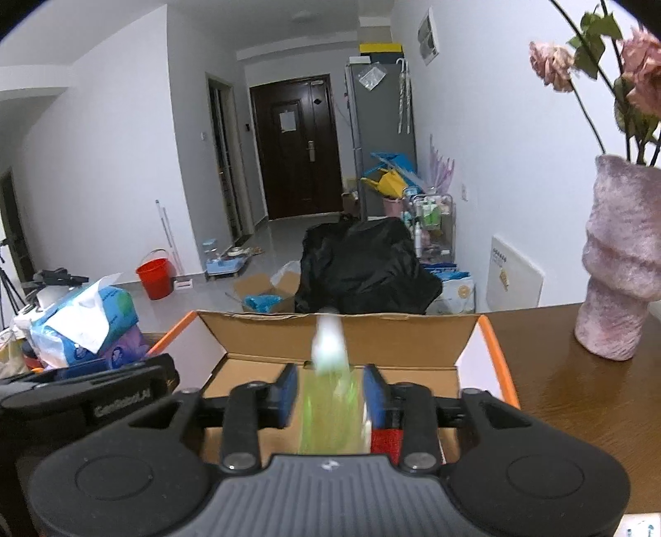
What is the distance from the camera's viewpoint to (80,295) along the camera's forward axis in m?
0.295

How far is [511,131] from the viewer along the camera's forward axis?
2.875 feet

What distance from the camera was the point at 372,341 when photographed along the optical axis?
321 mm

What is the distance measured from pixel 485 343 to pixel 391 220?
115.5cm

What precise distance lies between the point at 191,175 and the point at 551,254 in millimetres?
2714

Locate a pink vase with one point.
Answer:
(620, 264)

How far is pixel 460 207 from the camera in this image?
1601 millimetres

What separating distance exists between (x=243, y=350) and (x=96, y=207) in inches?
120.97

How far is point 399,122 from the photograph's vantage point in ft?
7.836

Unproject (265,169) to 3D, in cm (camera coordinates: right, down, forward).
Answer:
(-99.4, -191.5, 425.2)

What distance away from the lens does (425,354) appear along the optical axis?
1.030ft

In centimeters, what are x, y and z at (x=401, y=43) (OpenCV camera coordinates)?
(65.6, -239.3, 209.0)

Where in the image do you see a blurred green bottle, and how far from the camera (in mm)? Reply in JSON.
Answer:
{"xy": [331, 413], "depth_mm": 113}

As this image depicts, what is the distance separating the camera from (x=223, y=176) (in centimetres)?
319.4

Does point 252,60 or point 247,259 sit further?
point 252,60

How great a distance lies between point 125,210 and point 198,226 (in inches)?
30.14

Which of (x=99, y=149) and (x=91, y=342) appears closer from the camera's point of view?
(x=91, y=342)

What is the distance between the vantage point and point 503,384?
0.197 metres

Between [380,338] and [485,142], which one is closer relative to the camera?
[380,338]

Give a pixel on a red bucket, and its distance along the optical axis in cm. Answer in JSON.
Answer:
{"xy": [155, 279], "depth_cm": 238.4}
